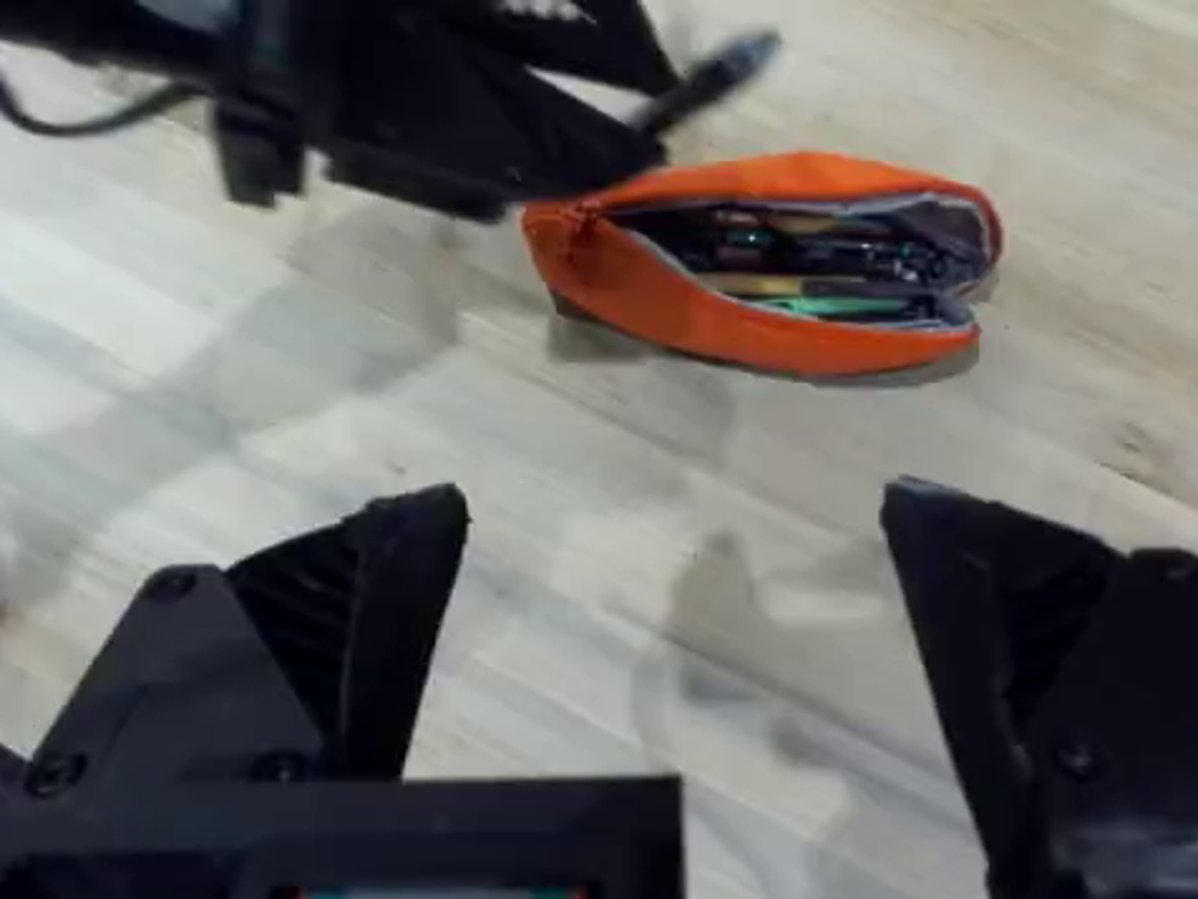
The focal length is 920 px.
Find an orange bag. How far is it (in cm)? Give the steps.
Position in the image: (620, 278)
Edges: (537, 264), (995, 264)
Size in the image = 995 − 537 = 458 px
Actual size ≈ 22.0 cm
Depth = focal length × actual size ÷ size in the image = 920 × 22.0 ÷ 458 = 44.2 cm
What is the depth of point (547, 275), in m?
0.464
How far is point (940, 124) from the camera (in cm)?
49.5
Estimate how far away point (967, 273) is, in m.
0.443
